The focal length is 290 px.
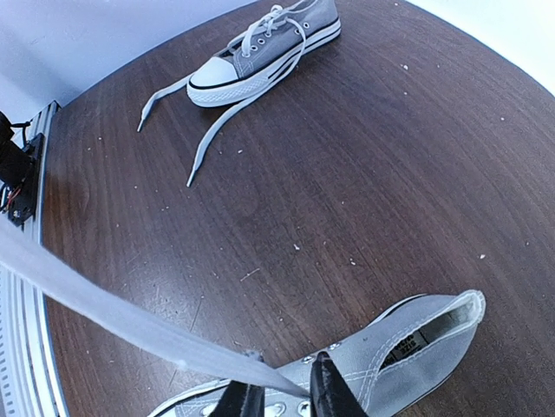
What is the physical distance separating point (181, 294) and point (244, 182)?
119mm

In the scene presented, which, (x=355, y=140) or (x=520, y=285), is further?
(x=355, y=140)

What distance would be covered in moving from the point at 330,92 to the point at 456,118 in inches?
5.82

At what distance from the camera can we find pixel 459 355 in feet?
0.476

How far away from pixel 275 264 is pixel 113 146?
0.284 metres

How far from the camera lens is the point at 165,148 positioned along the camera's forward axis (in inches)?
12.84

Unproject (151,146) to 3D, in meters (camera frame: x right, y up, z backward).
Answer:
(-0.161, 0.074, -0.334)

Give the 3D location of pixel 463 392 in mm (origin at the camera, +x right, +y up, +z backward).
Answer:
(135, -137, -159)

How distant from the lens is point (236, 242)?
25.2cm

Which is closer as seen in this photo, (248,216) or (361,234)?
(361,234)

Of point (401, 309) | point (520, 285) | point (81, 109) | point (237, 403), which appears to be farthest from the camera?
point (81, 109)

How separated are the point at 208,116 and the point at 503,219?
0.337 m

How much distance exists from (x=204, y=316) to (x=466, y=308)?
0.191m

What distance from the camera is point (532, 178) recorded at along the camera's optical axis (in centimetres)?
22.6

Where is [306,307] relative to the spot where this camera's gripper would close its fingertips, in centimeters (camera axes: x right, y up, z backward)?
(1.7, -2.2, -12.3)

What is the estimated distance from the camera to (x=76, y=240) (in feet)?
0.943

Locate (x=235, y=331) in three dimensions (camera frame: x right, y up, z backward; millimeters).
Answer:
(-36, -97, -215)

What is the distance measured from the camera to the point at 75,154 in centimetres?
36.8

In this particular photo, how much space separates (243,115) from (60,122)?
39.2 cm

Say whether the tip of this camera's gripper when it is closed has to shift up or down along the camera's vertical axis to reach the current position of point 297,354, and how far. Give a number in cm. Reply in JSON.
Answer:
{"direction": "down", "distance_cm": 5.5}

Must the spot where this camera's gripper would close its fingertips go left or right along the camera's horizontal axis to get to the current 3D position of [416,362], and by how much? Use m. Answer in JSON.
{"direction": "right", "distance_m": 0.077}

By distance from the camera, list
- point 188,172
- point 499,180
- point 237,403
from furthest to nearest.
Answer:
point 188,172 → point 499,180 → point 237,403

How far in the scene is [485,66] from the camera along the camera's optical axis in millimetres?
312

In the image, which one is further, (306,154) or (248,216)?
(306,154)

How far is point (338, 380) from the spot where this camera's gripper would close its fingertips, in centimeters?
2.6

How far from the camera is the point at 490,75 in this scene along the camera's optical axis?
0.302 meters

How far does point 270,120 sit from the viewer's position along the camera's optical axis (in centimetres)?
31.5
